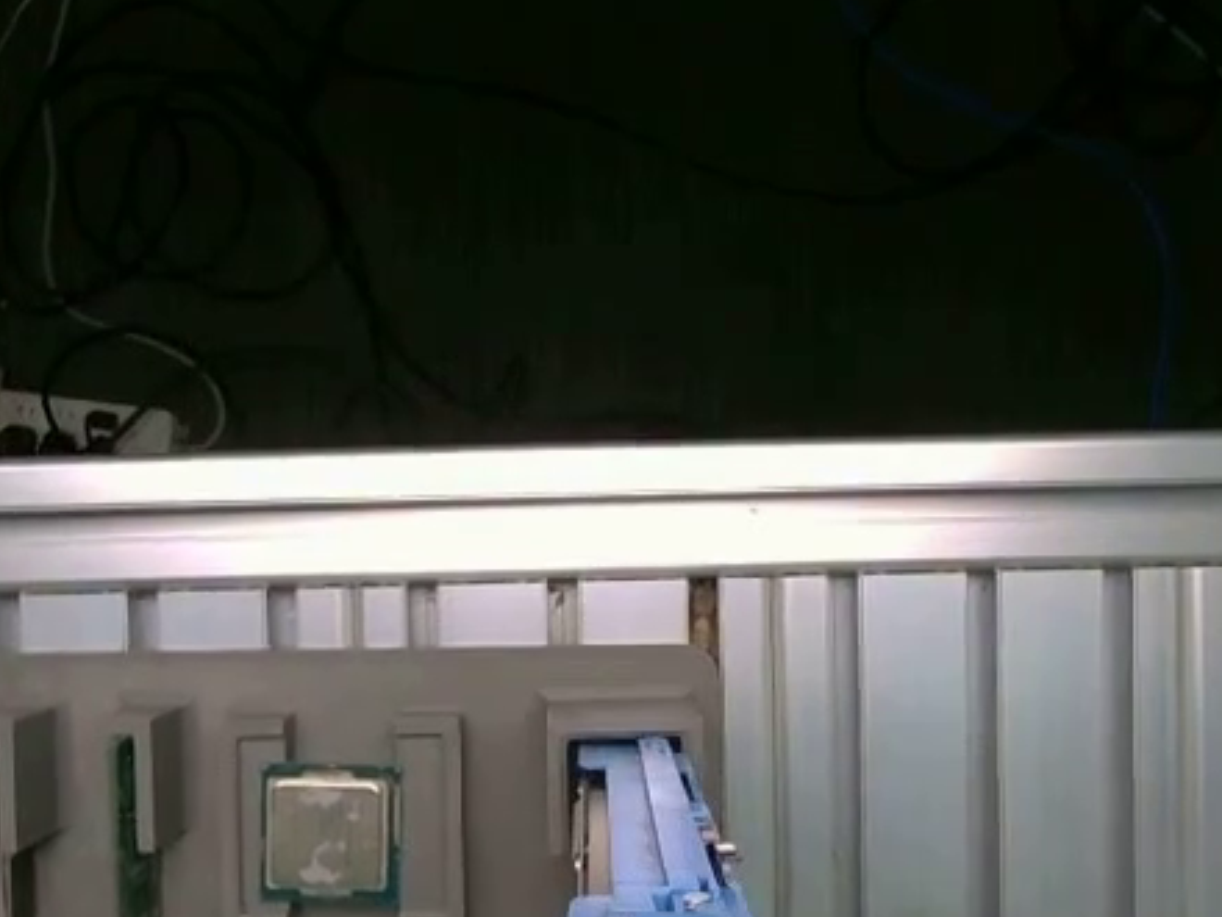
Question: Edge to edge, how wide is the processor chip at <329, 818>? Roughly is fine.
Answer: About 3cm

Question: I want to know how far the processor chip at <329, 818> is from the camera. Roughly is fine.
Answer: About 29cm

